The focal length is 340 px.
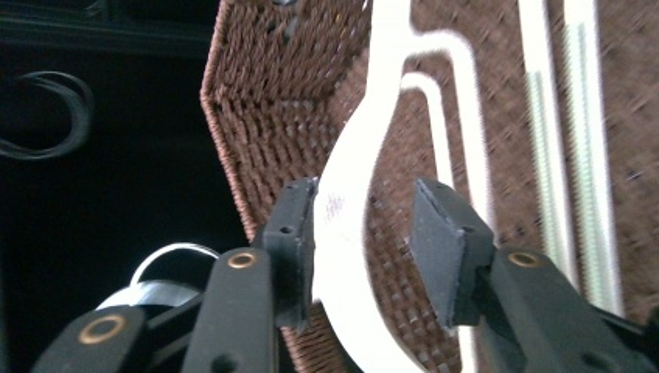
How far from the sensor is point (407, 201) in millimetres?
259

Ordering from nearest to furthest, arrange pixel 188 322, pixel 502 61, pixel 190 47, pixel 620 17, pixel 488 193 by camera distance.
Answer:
pixel 188 322
pixel 620 17
pixel 502 61
pixel 488 193
pixel 190 47

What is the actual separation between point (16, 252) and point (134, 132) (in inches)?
16.62

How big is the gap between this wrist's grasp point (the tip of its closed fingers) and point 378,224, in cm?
16.2

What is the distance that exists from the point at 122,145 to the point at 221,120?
0.903 m

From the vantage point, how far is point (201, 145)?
1.111 meters

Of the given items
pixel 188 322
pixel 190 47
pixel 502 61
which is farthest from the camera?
pixel 190 47

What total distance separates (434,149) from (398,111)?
0.042 m

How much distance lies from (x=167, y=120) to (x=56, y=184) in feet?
1.118

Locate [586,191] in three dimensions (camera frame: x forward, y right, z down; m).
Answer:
(0.165, 0.127, 0.003)

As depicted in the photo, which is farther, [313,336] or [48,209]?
[48,209]

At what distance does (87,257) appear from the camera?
82.8 cm

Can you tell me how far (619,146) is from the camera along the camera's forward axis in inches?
5.99

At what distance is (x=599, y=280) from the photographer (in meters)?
0.167

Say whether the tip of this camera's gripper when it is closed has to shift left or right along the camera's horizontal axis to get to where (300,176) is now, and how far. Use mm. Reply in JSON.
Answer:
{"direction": "left", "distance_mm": 33}

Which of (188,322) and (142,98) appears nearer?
(188,322)

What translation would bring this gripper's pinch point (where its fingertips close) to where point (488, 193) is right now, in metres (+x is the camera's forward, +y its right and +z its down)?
(0.093, 0.088, -0.003)

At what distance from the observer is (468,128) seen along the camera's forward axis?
210 millimetres

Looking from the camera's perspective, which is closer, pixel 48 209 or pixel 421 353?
pixel 421 353

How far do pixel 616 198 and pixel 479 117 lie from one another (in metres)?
0.079

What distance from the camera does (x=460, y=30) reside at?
0.661ft

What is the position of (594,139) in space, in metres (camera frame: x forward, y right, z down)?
(0.159, 0.126, -0.023)

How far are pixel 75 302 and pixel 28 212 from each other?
253 mm

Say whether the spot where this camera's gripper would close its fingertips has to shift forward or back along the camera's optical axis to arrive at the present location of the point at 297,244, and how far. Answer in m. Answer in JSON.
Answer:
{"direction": "back", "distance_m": 0.035}

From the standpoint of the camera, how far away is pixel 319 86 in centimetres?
29.6

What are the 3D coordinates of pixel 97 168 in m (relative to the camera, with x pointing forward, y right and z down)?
(0.928, -0.647, -0.050)

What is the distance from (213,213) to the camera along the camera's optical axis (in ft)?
3.413
